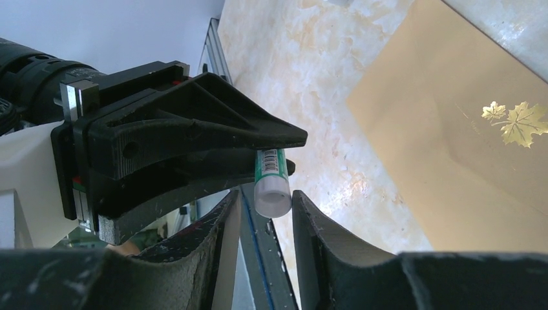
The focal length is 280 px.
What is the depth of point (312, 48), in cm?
32.8
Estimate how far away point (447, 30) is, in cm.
18.7
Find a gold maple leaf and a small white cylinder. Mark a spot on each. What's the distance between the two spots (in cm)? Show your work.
Gold maple leaf: pixel (494, 111), depth: about 16.2 cm
Small white cylinder: pixel (273, 193), depth: about 14.1 cm
Gap in the image plane: about 13.7 cm
Depth gap = 16.2 - 14.1 = 2.1 cm
Total distance = sqrt(gap in the image plane^2 + depth gap^2) = sqrt(13.7^2 + 2.1^2) = 13.9 cm
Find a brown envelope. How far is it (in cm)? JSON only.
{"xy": [470, 179], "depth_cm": 17.3}
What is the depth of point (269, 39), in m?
0.427
